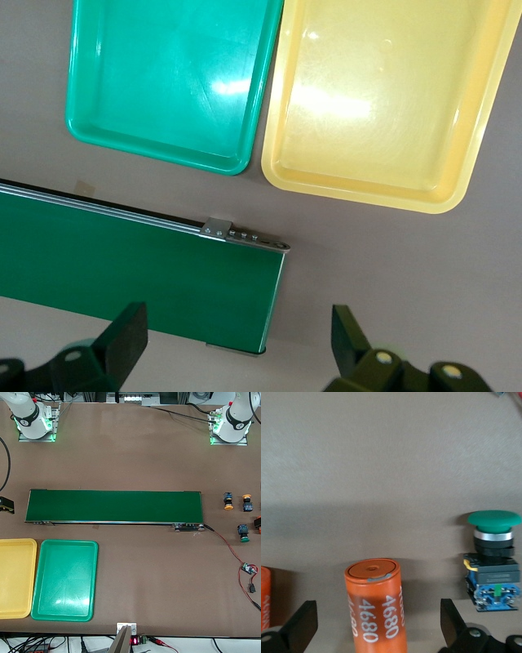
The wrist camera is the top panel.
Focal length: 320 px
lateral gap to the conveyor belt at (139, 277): Left 15cm
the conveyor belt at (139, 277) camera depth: 41cm
